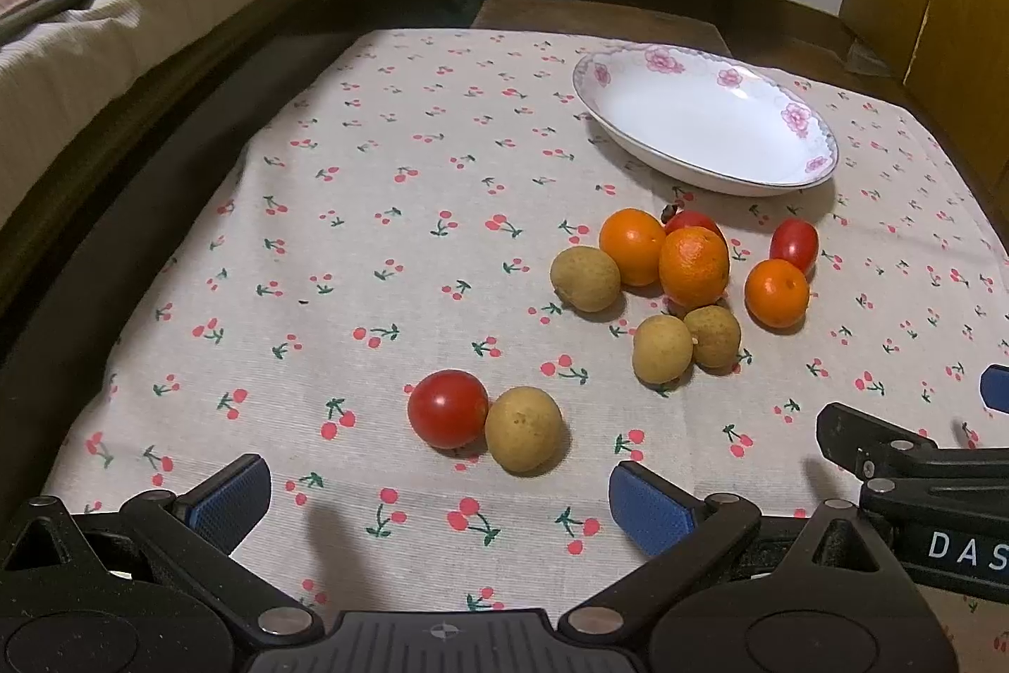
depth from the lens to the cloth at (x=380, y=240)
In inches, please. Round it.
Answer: 10 in.
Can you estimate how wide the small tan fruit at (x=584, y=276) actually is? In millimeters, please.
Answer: 30 mm.
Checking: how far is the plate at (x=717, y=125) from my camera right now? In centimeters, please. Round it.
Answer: 32 cm.
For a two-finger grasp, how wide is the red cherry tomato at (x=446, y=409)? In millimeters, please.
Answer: 29 mm.
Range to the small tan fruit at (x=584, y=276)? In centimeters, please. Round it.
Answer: 22 cm.
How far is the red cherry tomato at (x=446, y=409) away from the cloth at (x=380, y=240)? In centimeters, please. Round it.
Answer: 12 cm.
